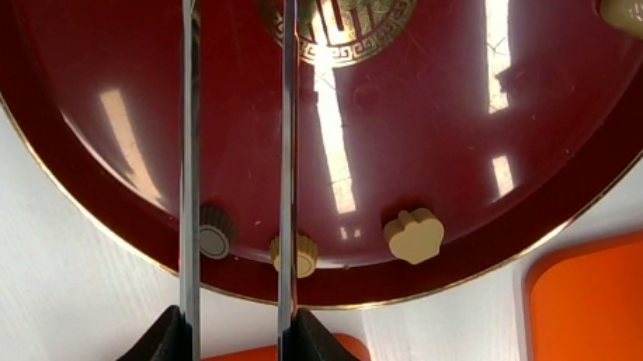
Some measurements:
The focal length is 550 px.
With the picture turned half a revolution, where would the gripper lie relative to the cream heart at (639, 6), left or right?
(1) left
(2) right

2

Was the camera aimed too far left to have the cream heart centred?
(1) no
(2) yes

2

